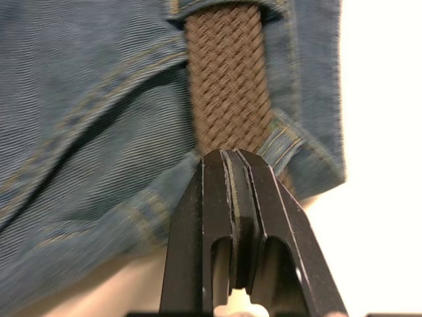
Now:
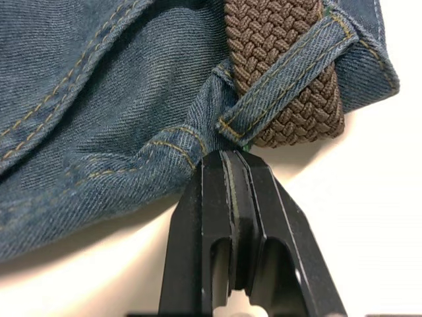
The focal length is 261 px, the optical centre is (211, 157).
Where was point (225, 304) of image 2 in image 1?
on the gripper
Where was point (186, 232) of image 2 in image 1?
on the gripper
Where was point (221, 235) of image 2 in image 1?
on the gripper
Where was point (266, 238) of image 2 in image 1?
on the gripper
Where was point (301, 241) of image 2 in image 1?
on the gripper
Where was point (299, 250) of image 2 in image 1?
on the gripper
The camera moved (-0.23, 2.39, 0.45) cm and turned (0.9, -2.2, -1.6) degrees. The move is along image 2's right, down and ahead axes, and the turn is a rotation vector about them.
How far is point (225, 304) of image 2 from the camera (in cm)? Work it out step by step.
Match in image 1: it moves with the camera, so can't triangulate
Estimated depth ~ 6.5 cm
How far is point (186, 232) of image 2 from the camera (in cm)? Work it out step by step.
Match in image 1: it moves with the camera, so can't triangulate
Estimated depth ~ 5.9 cm
